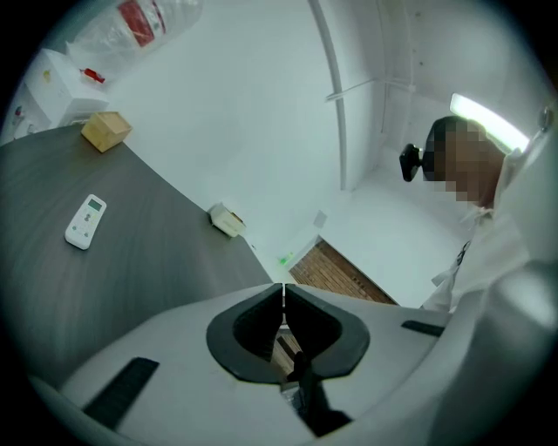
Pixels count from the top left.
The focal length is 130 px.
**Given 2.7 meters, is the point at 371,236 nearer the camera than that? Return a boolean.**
true

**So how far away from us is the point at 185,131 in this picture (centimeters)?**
48.8 centimeters

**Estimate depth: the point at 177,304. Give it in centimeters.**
20.9 centimeters

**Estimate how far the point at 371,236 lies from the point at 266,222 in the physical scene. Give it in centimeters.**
146.4 centimeters

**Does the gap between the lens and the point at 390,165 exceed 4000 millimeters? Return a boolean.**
false

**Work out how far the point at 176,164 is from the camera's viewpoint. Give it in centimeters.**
55.1 centimeters

